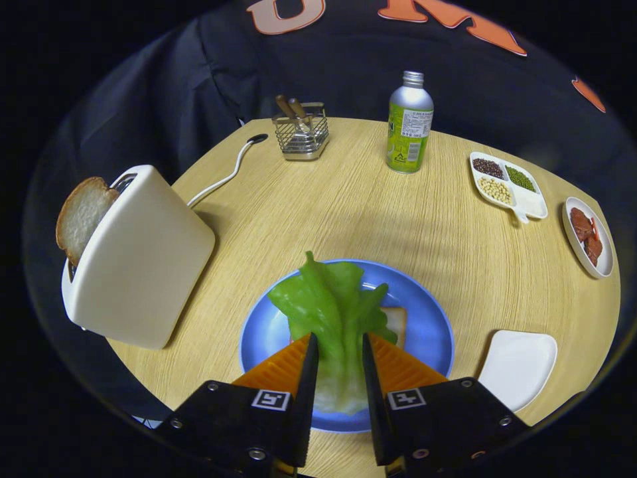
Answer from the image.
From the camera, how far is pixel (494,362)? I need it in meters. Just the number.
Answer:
0.14
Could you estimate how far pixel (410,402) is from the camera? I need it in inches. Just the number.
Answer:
2
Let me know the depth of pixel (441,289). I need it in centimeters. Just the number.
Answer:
22
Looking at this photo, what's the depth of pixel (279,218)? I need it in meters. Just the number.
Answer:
0.32
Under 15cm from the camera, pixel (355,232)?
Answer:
no
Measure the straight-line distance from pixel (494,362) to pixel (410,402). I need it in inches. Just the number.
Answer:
8
